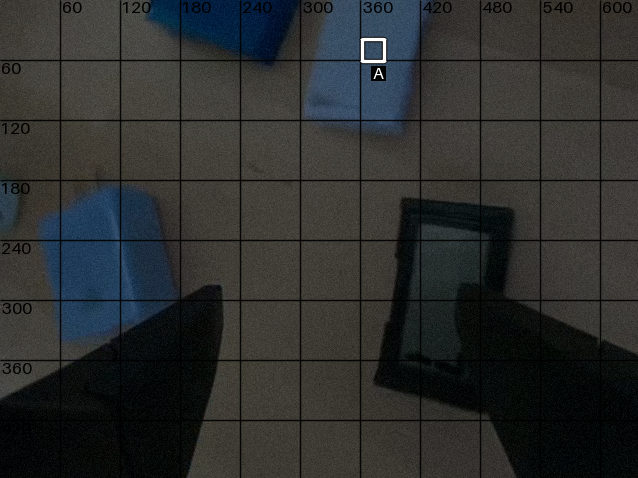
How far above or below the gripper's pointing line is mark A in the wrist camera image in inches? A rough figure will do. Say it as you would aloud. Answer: two inches up
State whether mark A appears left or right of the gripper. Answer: right
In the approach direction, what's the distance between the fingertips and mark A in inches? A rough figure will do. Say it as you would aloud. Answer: three inches
